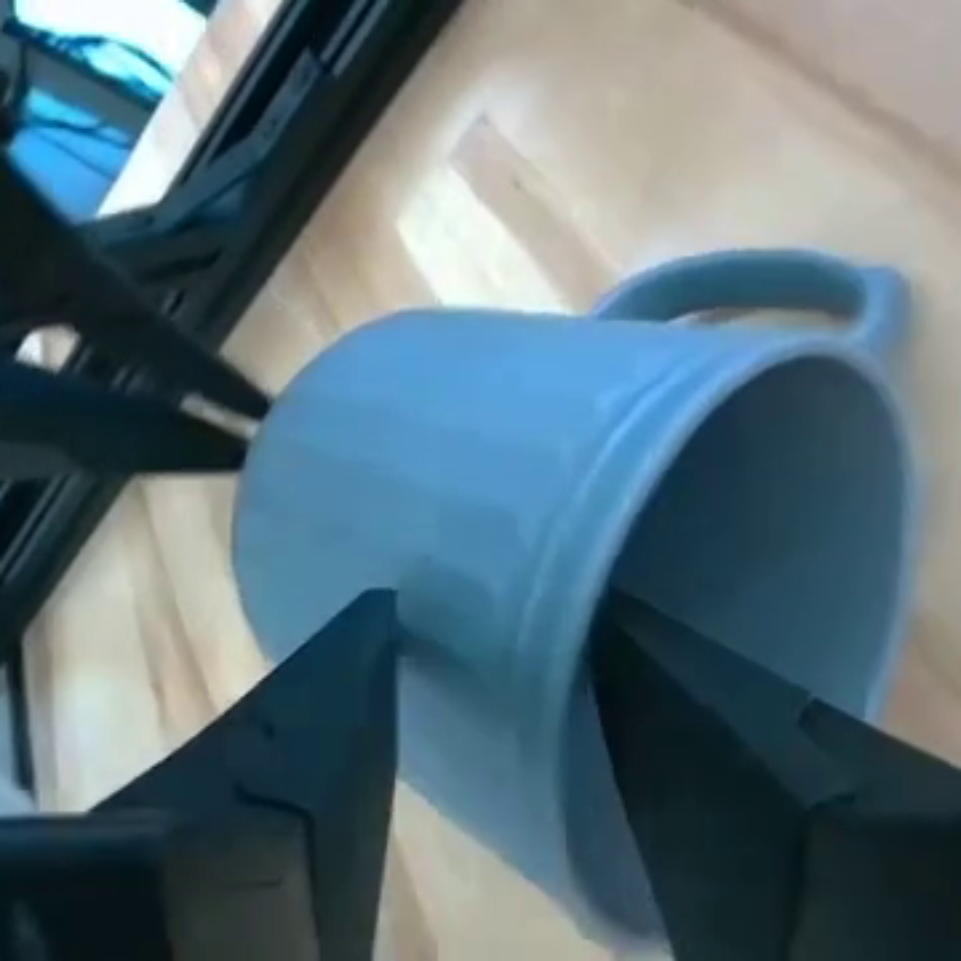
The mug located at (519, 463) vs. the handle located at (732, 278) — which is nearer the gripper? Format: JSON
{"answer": "mug"}
